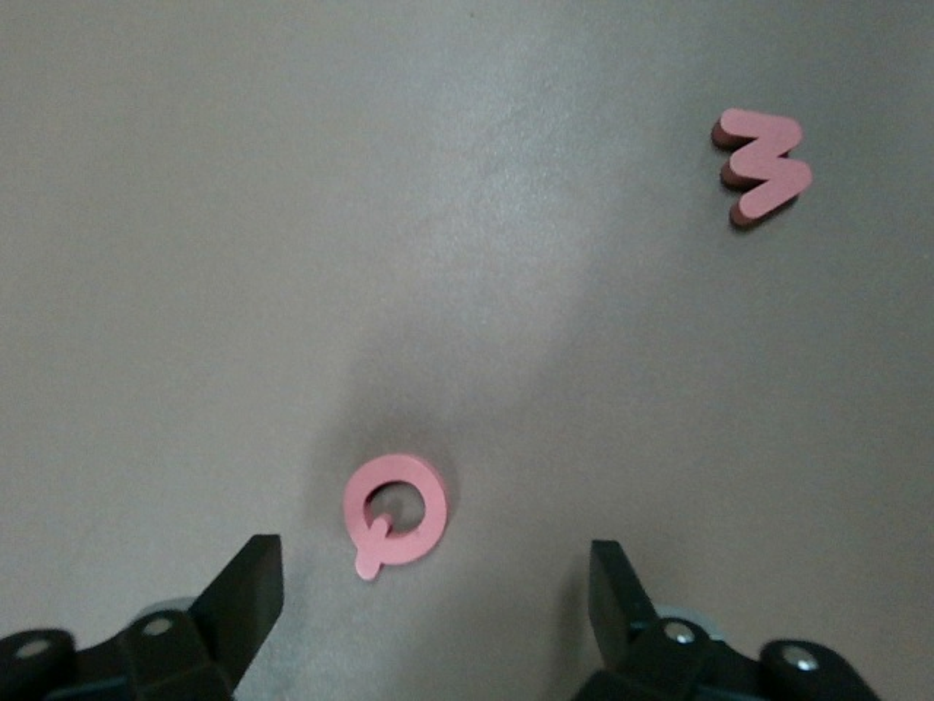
* **the pink q-shaped letter at 381,546 width across:** 3.1 centimeters
